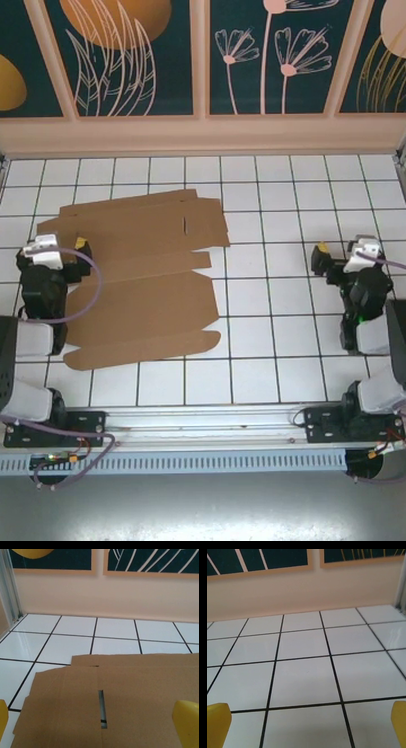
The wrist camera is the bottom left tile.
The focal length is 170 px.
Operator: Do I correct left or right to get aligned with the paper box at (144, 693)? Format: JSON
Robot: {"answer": "right"}
